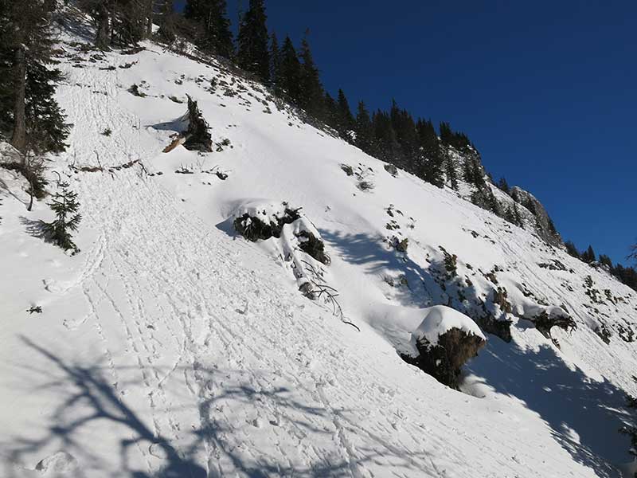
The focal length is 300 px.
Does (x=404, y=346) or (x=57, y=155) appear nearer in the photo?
(x=404, y=346)

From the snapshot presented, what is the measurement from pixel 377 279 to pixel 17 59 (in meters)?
15.2

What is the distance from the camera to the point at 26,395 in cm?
349

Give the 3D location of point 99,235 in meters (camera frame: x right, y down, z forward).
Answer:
(-6.47, -0.11, 8.85)

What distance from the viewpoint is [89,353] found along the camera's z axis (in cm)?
452

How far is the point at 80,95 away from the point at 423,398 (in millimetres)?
26927

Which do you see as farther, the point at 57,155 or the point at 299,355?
the point at 57,155

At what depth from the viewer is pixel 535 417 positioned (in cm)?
945

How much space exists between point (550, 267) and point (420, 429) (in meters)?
23.3

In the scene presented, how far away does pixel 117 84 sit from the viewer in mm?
23906

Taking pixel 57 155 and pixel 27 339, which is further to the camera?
pixel 57 155

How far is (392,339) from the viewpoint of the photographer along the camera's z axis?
33.0 ft

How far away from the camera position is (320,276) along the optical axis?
11578 millimetres

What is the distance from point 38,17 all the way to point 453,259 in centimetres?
1941

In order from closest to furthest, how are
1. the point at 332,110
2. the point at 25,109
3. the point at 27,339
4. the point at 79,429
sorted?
1. the point at 79,429
2. the point at 27,339
3. the point at 25,109
4. the point at 332,110

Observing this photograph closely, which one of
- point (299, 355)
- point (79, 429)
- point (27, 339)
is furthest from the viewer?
point (299, 355)

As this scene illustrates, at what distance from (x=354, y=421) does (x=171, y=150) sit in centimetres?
1735

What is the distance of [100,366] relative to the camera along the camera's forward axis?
4.33 meters

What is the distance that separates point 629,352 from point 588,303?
378cm

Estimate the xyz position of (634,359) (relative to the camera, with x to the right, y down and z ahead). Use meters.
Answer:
(17.41, 6.65, 16.48)

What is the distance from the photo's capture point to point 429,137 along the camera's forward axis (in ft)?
203

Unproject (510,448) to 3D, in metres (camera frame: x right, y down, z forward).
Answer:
(4.17, 4.55, 6.49)

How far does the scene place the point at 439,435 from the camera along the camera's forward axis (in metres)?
5.70
